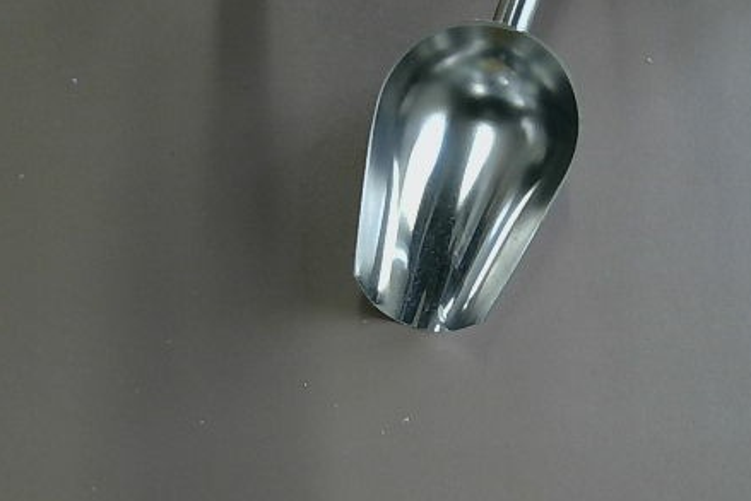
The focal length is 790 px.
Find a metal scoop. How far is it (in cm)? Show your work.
Position in the image: (473, 141)
Endpoints: (382, 92), (577, 131)
Size in pixels = √((577 - 382)² + (131 - 92)²) = 199 px
Real size ≈ 9.3 cm
Depth = focal length × real size / size in pixels = 790 × 9.3 / 199 = 36.9 cm
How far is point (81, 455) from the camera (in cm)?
39.1
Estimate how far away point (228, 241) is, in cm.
40.4
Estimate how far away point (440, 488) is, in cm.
39.2
